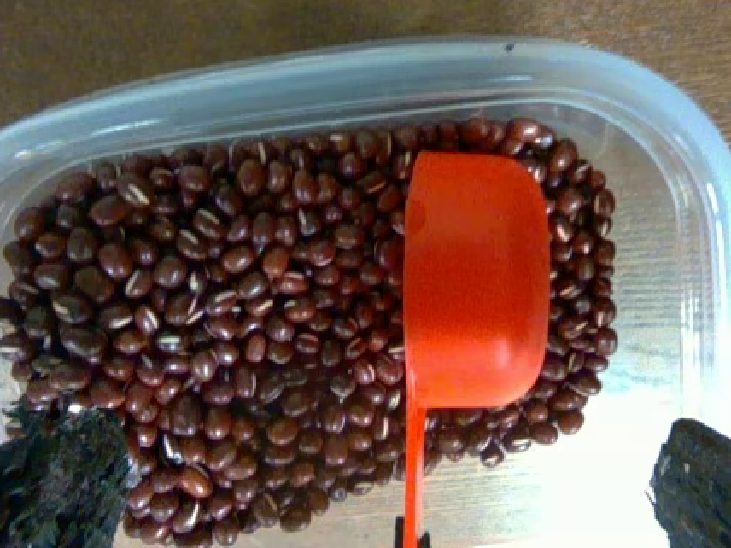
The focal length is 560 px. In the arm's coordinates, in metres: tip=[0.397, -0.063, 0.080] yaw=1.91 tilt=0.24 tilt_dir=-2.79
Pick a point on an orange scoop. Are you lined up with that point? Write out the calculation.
Orange scoop: at (475, 209)
Where the gripper would land: (400, 387)
Gap right in the image: about 0.015 m
Gap up in the image: about 0.037 m
Image right, in the arm's axes = (cos(yaw), sin(yaw)) = (cos(1.91), sin(1.91)) = (-0.333, 0.943)
Image up, in the arm's axes = (-sin(yaw), cos(yaw)) = (-0.943, -0.333)
Move = gap right * image right + gap up * image up = 0.015 * (-0.333, 0.943) + 0.037 * (-0.943, -0.333) = (-0.040, 0.002) m
Target = tip + move = (0.397, -0.063) + (-0.040, 0.002) = (0.357, -0.061) m
Distance to move = sqrt((-0.040)^2 + 0.002^2) = 0.040 m
Lined up (within 0.02 m)? 0.040 >= 0.02, so no
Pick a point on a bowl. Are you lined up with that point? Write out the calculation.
Bowl: at (562, 497)
Where the gripper would land: (400, 387)
Gap right in the image: about 0.058 m
Gap up in the image: about -0.076 m
Image right, in the arm's axes = (cos(yaw), sin(yaw)) = (cos(1.91), sin(1.91)) = (-0.333, 0.943)
Image up, in the arm's axes = (-sin(yaw), cos(yaw)) = (-0.943, -0.333)
Move = gap right * image right + gap up * image up = 0.058 * (-0.333, 0.943) + (-0.076) * (-0.943, -0.333) = (0.052, 0.080) m
Target = tip + move = (0.397, -0.063) + (0.052, 0.080) = (0.449, 0.017) m
Distance to move = sqrt(0.052^2 + 0.080^2) = 0.095 m
Lined up (within 0.02 m)? 0.095 >= 0.02, so no
